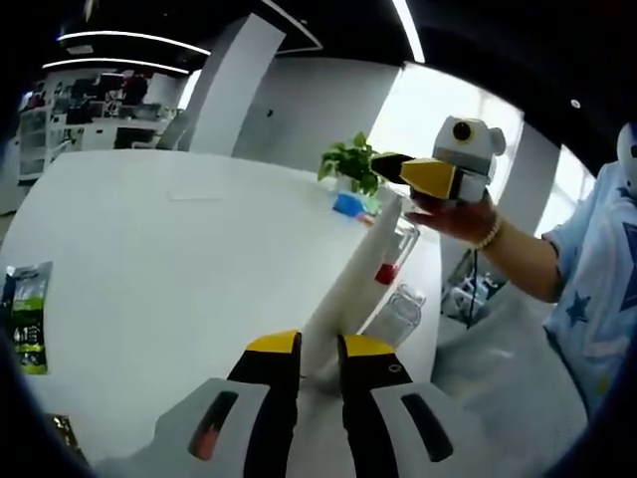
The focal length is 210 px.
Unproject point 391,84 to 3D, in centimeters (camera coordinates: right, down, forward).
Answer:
(91.3, -204.3, 212.6)

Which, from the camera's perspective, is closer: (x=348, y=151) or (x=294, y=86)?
(x=348, y=151)

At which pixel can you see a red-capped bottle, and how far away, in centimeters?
(388,271), 16.2 centimeters

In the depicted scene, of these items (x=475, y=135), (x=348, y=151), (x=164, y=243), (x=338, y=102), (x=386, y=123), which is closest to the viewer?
(x=475, y=135)

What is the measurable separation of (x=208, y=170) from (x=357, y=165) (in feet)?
2.34

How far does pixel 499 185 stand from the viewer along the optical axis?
169.6 cm

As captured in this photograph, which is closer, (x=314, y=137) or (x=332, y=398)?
(x=332, y=398)

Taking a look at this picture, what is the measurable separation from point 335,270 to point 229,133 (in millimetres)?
2877

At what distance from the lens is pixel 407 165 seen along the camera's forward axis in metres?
0.12

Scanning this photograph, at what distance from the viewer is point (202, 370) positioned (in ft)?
0.45

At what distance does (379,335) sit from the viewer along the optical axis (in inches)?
5.26

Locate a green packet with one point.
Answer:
(28, 317)

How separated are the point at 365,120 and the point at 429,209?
2.67m

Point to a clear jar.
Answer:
(396,311)

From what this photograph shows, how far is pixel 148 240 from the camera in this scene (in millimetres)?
241

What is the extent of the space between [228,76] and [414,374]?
3.10 meters

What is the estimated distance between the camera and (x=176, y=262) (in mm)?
238

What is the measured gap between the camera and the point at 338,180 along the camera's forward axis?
3.670 feet

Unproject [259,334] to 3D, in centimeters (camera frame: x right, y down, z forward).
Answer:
(-6.9, 10.3, 20.6)

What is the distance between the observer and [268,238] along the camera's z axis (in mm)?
409
